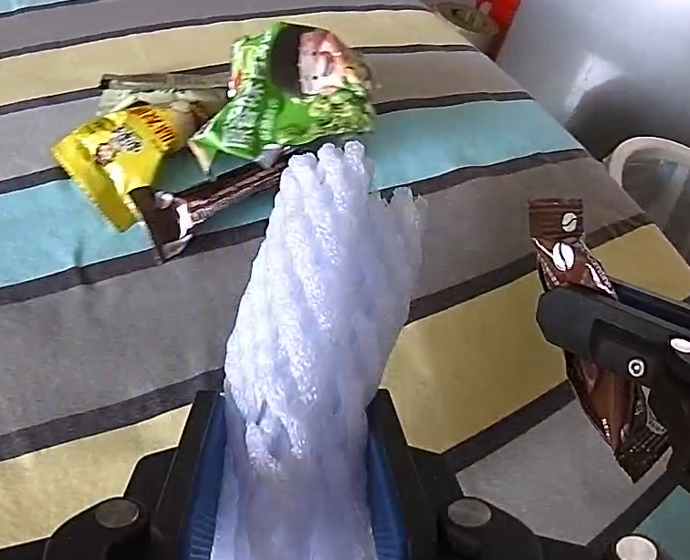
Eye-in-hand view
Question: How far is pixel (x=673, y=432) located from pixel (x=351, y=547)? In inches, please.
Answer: roughly 2.9in

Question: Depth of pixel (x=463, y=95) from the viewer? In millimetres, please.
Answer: 290mm or so.

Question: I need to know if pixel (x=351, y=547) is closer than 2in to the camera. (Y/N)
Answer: N

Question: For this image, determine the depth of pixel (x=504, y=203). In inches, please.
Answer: Close to 9.5in.

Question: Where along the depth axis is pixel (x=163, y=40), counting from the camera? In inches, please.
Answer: That's 10.4in.

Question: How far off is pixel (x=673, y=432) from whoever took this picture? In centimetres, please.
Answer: About 10.6cm from the camera.

